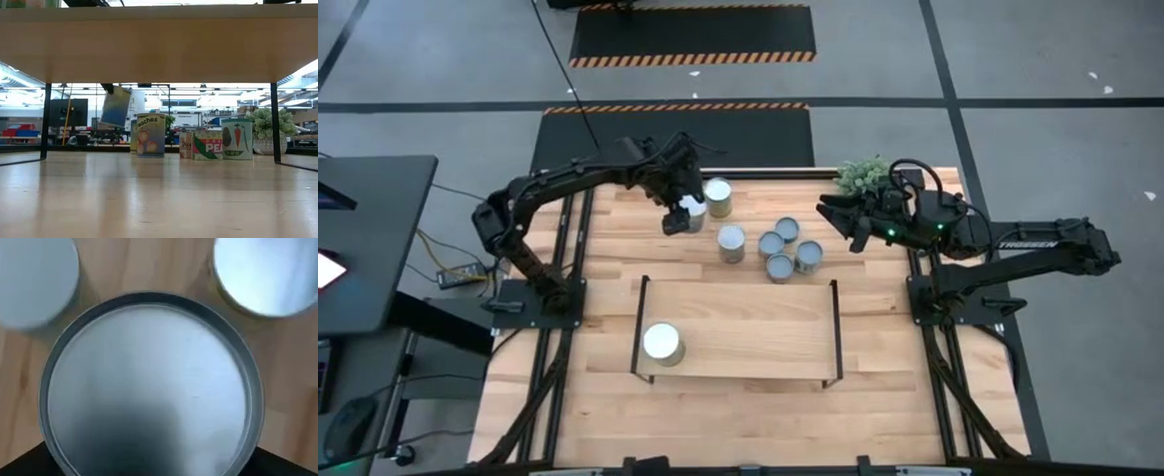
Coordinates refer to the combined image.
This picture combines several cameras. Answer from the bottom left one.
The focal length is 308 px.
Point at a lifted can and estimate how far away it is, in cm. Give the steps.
Location: (151, 400)
Endpoints: (40, 403), (262, 403)
Size in pixels = 262 − 40 = 222 px
Real size ≈ 6.7 cm
Depth = focal length × real size ÷ size in pixels = 308 × 6.7 ÷ 222 = 9.3 cm
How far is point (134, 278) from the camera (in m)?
0.25
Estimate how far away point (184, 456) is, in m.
0.09
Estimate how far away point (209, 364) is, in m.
0.09
